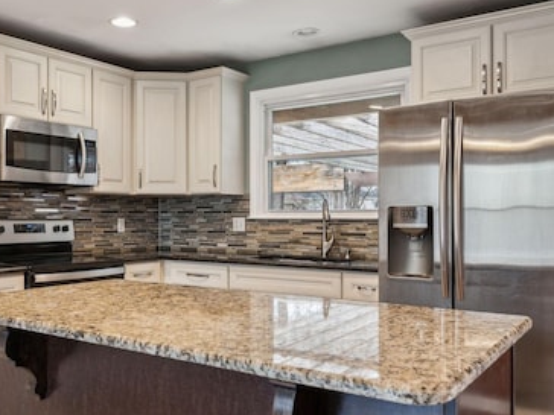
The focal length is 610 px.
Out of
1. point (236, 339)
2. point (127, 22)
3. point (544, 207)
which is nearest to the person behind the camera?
point (236, 339)

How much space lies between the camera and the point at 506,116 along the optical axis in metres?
2.83

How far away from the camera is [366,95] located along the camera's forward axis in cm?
419

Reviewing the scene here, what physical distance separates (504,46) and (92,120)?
8.39ft

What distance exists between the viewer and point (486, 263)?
2.86 m

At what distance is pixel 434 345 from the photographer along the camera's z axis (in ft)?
4.44

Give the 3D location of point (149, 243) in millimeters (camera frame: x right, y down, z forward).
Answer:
(-1060, 304, 4952)

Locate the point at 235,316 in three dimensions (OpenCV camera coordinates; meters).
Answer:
(-0.12, 0.30, 1.66)

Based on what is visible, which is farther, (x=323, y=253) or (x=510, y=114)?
(x=323, y=253)

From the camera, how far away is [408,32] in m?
3.53

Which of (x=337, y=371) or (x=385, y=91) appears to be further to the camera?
(x=385, y=91)

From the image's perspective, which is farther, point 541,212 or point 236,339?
point 541,212

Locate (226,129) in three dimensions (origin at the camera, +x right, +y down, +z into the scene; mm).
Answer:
(-378, -566, 4402)

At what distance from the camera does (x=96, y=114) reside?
4.07m

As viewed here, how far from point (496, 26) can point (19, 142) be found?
2.74m

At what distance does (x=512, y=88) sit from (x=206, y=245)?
2.52 metres

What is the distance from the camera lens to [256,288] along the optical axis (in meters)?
3.91

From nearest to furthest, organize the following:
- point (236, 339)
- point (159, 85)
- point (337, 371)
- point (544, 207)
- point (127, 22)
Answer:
point (337, 371)
point (236, 339)
point (544, 207)
point (127, 22)
point (159, 85)

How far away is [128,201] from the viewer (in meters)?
4.75

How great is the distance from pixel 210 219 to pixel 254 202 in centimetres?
44

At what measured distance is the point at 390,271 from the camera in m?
3.12

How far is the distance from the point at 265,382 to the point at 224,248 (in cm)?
324

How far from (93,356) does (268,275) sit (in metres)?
2.13
